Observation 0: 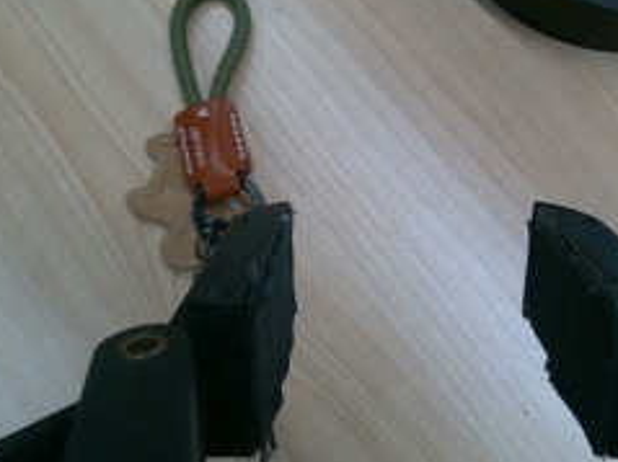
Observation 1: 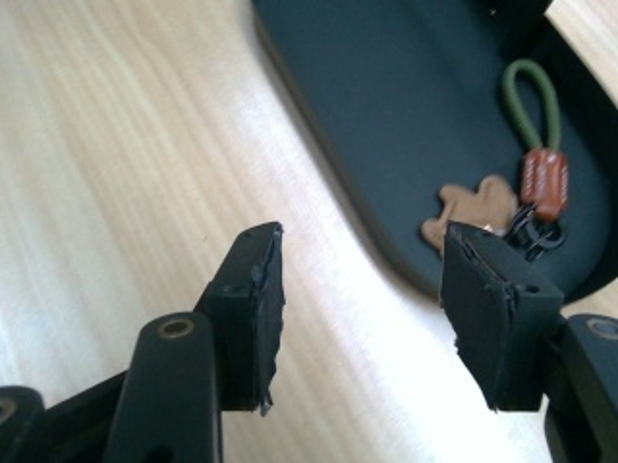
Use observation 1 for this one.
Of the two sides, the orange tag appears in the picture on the right.
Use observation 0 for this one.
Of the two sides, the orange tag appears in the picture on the left.
